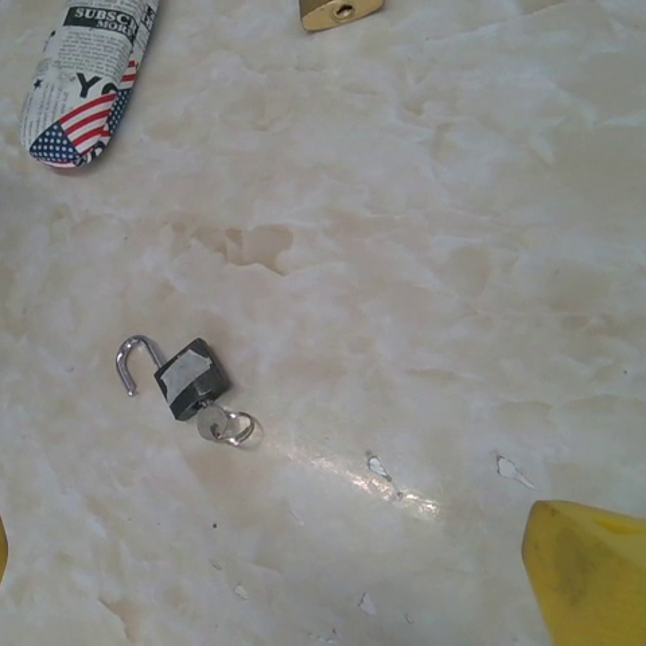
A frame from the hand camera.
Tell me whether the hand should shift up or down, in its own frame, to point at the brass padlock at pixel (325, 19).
In the gripper's own frame, pointing straight at the brass padlock at pixel (325, 19) requires the gripper to move up.

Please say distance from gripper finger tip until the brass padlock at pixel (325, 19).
Estimated at 30.8 cm.

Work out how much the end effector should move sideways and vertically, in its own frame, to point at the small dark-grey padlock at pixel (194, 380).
In the gripper's own frame, pointing the fingers straight at the small dark-grey padlock at pixel (194, 380) calls for a shift of 3.2 cm to the left and 6.1 cm down.

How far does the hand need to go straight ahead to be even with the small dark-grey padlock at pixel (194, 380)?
Looks like 15.1 cm.

